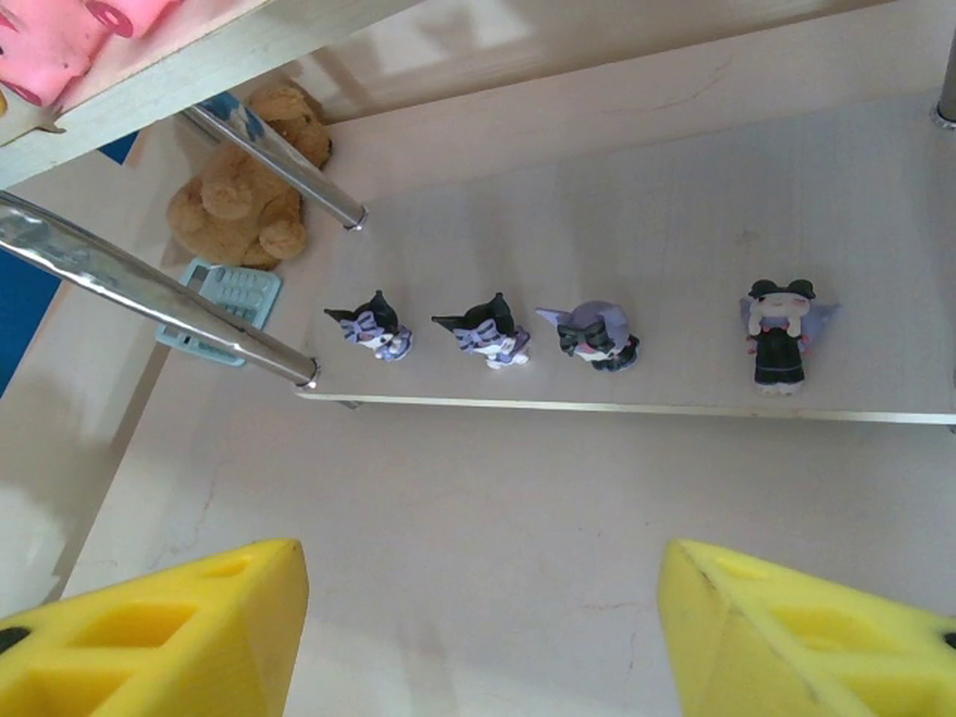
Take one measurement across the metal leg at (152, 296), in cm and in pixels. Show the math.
Real span ≈ 2.9 cm
Opposite edges: (144, 314), (163, 276)
Apparent span = sqrt((163 - 144)^2 + (314 - 276)^2) = 42 px
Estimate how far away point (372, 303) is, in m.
0.422
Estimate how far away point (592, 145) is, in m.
0.539
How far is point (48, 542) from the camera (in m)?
0.731
